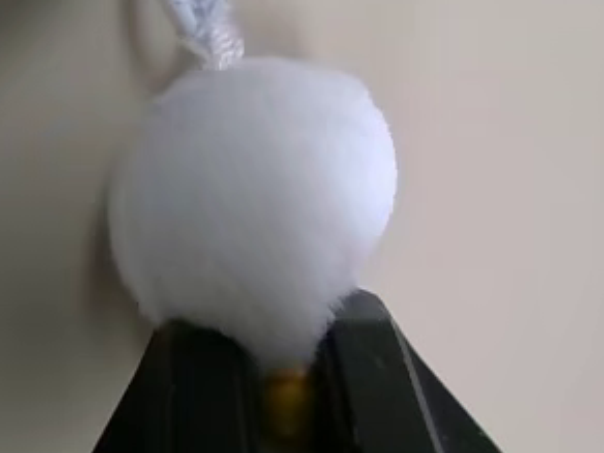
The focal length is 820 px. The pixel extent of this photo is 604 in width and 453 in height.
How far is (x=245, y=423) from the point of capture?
0.223ft

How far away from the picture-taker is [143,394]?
7.1 centimetres

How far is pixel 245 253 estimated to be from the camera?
3.00 inches

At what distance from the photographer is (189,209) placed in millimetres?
79

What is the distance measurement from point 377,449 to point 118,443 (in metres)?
0.021

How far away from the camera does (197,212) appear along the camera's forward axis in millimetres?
78

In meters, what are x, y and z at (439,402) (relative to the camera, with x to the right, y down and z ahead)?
(0.012, 0.016, 0.074)

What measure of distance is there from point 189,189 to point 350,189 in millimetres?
16

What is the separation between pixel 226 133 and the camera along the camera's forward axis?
0.080m

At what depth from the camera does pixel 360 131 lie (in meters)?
0.085

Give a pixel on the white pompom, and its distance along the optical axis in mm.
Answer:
(249, 199), 77 mm

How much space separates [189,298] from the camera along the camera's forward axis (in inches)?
3.07

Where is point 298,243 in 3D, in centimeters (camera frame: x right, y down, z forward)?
(0.0, 0.2, 7.7)
